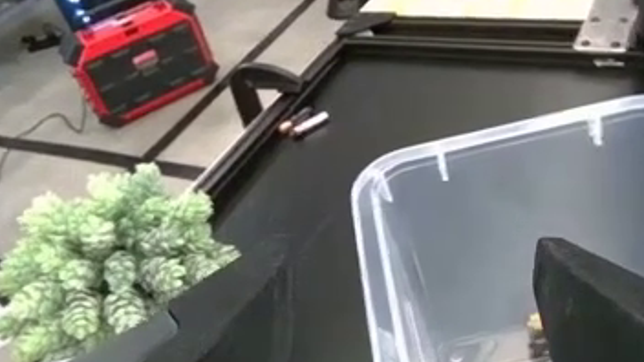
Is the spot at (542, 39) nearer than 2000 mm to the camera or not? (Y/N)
Y
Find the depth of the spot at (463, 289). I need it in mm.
371 mm
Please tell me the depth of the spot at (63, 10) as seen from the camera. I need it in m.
3.176 m
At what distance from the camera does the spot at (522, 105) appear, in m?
0.594 m
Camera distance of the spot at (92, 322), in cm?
35.3 cm
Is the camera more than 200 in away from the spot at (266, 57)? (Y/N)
N
